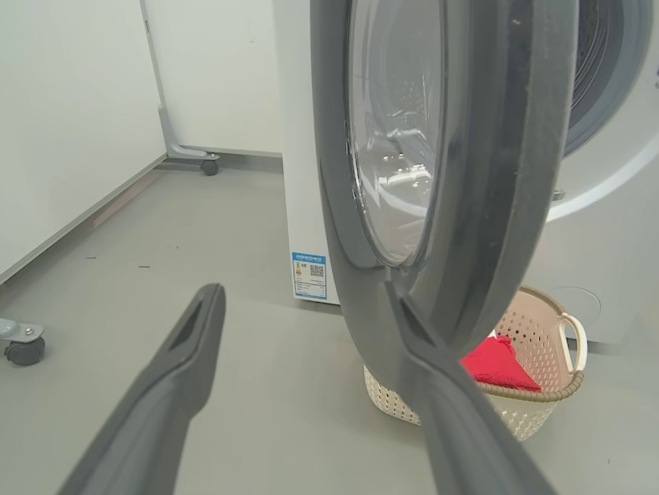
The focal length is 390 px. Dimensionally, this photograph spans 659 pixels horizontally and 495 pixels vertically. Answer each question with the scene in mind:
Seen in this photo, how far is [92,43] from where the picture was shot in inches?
37.02

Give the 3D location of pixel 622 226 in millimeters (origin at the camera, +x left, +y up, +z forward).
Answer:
(-418, 30, 583)

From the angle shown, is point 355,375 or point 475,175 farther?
point 355,375

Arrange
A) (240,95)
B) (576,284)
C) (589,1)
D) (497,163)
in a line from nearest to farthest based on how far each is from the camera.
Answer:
(497,163) < (589,1) < (576,284) < (240,95)

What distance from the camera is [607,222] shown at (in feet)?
1.916

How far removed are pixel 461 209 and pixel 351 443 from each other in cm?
46.2

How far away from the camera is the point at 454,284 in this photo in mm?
162

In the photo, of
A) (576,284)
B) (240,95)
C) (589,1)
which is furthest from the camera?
(240,95)

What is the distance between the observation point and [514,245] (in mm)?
153

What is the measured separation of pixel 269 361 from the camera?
63.7cm

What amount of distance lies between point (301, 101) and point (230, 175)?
79.4 cm

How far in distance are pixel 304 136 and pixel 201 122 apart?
81.2 cm

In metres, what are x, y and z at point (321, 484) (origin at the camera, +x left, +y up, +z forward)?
(0.009, -0.288, 0.471)

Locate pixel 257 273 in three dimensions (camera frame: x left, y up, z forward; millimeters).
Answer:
(160, -58, 863)

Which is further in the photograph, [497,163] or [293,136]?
[293,136]

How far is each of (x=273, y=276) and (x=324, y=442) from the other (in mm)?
407

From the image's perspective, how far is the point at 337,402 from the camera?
57.2 cm

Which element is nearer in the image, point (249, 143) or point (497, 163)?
point (497, 163)

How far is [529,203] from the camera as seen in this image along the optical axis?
14.7 cm

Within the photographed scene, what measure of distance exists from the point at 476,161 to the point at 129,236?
1.003 m

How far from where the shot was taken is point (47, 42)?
82.3 centimetres

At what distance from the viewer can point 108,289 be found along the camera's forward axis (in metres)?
0.799

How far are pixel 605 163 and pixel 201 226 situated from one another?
2.812 feet
